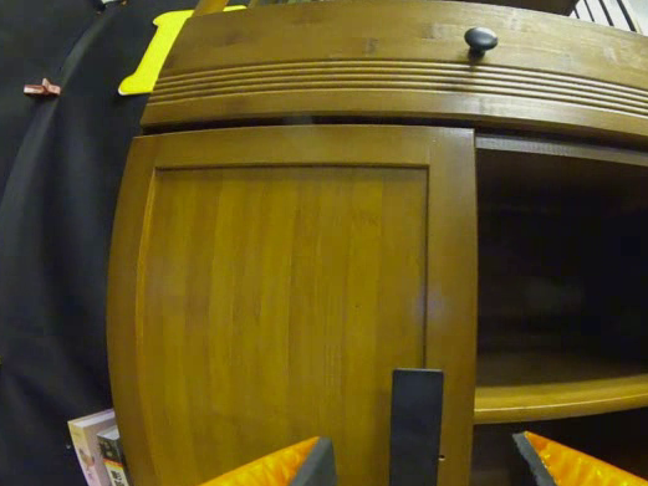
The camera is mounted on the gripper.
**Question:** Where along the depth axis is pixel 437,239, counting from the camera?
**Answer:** 250 millimetres

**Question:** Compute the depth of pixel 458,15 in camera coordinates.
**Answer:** 286 millimetres

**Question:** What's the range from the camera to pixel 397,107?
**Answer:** 272 millimetres

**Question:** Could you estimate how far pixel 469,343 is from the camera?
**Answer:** 236 millimetres

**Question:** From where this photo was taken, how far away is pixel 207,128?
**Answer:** 308 millimetres

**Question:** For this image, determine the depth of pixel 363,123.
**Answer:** 284 millimetres

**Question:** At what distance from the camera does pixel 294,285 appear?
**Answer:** 266 millimetres

